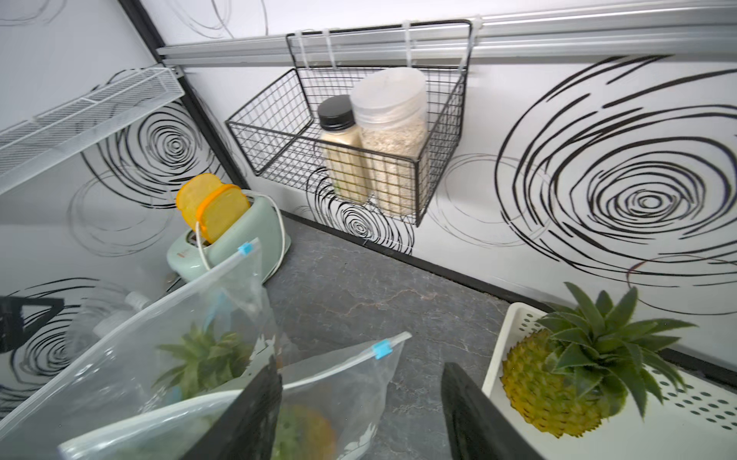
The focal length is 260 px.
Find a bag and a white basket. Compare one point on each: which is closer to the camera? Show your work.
Bag: pixel (203, 334), depth ≈ 31.0 cm
White basket: pixel (154, 82), depth ≈ 56.0 cm
Depths: 31.0 < 56.0
Answer: bag
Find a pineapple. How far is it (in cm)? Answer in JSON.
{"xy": [574, 368], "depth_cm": 25.2}
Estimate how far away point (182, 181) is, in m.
0.71
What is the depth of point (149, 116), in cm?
61.1
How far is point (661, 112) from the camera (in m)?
0.26
